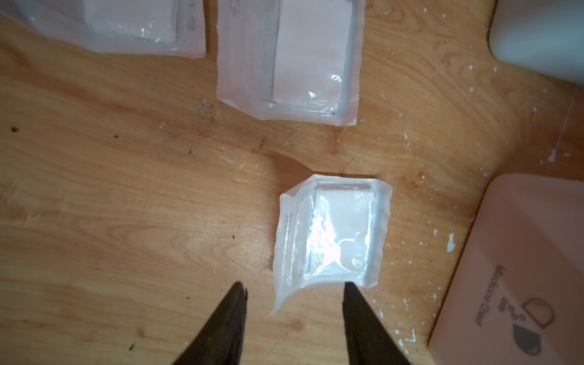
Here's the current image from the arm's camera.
**Question:** depth of the spot at x=306, y=284
a. 37.9 cm
b. 18.6 cm
c. 77.1 cm
**Answer:** b. 18.6 cm

**Question:** For this image, is the spot at x=395, y=193 less than 30 cm away from the camera?
a. No
b. Yes
**Answer:** b. Yes

**Question:** Find the distance between the spot at x=122, y=152 and the spot at x=298, y=238.
a. 38.0 cm
b. 14.3 cm
c. 23.3 cm
d. 8.7 cm
**Answer:** b. 14.3 cm

**Question:** Find the depth of the spot at x=241, y=257.
a. 9.0 cm
b. 17.2 cm
**Answer:** b. 17.2 cm

